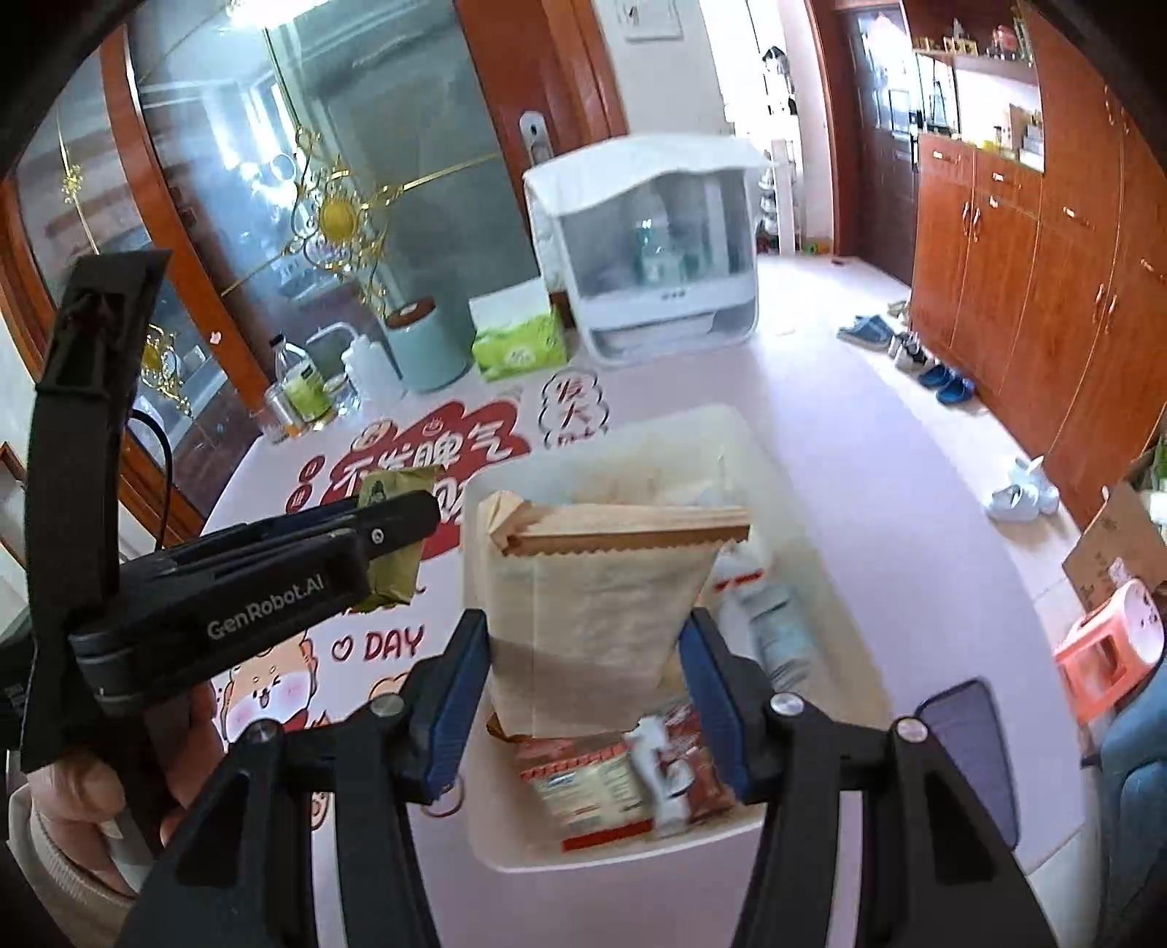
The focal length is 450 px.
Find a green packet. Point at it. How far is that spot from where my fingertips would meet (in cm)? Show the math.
Where the fingertips would meet: at (588, 623), depth: about 12.9 cm
Green packet: at (524, 347), depth: about 61.4 cm
Forward = object depth - fingertip depth = 61.4 - 12.9 = 48.5 cm
Right of the fingertips: about -8.8 cm
Down from the fingertips: about -25.9 cm
Total distance = sqrt(forward^2 + right^2 + down^2) = sqrt(48.5^2 + (-8.8)^2 + (-25.9)^2) = 55.7 cm
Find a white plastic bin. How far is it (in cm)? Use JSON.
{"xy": [675, 459], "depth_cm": 39.9}
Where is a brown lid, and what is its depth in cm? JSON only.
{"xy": [423, 308], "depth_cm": 61.2}
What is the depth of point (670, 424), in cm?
37.4
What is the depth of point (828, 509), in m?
0.38
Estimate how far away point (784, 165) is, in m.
2.08
